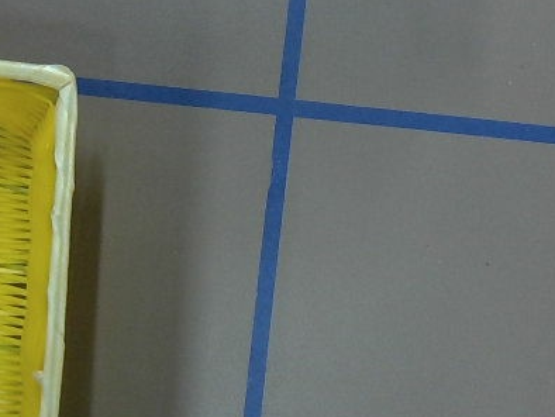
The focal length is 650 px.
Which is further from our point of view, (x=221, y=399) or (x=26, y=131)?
(x=221, y=399)

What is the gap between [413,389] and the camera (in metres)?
0.39

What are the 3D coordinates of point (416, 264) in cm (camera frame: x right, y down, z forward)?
(8.0, 3.2, 38.1)

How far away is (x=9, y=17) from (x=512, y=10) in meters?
0.29

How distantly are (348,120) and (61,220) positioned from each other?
16.9cm

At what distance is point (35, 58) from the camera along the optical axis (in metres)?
0.37

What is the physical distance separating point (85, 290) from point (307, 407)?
0.476ft

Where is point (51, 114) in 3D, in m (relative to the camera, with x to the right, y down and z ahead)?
(-0.109, -0.045, 0.308)

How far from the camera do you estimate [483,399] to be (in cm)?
38.6

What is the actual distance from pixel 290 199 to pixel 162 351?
0.376 ft

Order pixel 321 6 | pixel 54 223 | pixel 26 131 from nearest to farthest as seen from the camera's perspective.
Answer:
pixel 54 223, pixel 26 131, pixel 321 6

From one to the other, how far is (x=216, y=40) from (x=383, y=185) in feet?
0.42

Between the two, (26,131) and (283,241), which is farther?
(283,241)

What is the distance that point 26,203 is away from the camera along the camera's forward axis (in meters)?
0.36

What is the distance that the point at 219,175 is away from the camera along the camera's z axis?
0.38 metres

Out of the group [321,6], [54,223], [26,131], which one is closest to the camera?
[54,223]

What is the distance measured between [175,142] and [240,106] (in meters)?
0.04

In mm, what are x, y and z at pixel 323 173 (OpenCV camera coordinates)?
(27, -20, 377)

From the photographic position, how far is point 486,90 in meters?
0.38

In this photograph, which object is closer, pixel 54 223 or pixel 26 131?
pixel 54 223

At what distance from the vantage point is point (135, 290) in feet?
1.24

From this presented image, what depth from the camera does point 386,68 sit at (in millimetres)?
374

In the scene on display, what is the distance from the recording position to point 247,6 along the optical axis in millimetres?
371
